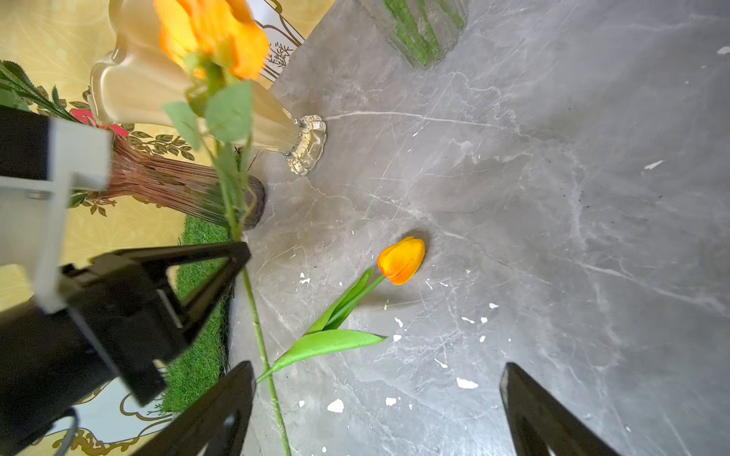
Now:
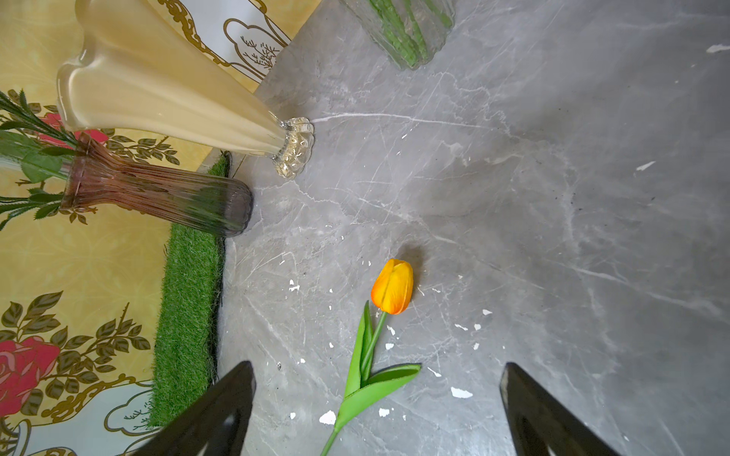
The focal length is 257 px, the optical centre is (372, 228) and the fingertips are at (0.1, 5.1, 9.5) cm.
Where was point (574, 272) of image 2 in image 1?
[580, 267]
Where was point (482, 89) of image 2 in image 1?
[493, 88]
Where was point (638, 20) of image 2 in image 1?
[650, 21]
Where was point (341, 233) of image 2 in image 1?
[352, 228]
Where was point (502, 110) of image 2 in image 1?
[512, 109]
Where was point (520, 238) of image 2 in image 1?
[528, 234]
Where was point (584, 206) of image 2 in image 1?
[591, 204]
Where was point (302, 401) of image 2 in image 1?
[311, 389]
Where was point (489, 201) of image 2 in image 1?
[498, 198]
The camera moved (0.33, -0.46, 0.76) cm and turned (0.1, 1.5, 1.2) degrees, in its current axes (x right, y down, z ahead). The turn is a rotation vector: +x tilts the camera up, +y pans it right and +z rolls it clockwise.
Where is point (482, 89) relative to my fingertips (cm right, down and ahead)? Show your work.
Same point in image 1: (493, 88)
Lens distortion: small
Corrected for the turn = (493, 88) rotated by (-0.1, -1.5, -1.2) degrees = (482, 88)
Shift in y = 88 − 89 = -1 px, too small to triangulate
Depth by eye ≈ 23.3 cm
Right of the camera ≈ 9.9 cm
Down from the camera ≈ -11.9 cm
From the fingertips = (right, down, depth) − fingertips = (9.9, -11.9, 23.3) − (0.1, 5.1, 9.5) = (9.8, -17.0, 13.8) cm
Would the fingertips close on that exact spot? no
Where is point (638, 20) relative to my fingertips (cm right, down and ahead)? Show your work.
Same point in image 1: (650, 21)
Lens distortion: small
Corrected for the turn = (650, 21) rotated by (-0.1, -1.5, -1.2) degrees = (631, 22)
Shift in x = 631 − 638 = -7 px, too small to triangulate
Depth by eye ≈ 17.4 cm
Right of the camera ≈ 18.0 cm
Down from the camera ≈ -13.3 cm
From the fingertips = (right, down, depth) − fingertips = (18.0, -13.3, 17.4) − (0.1, 5.1, 9.5) = (17.9, -18.4, 7.9) cm
Would the fingertips close on that exact spot? no
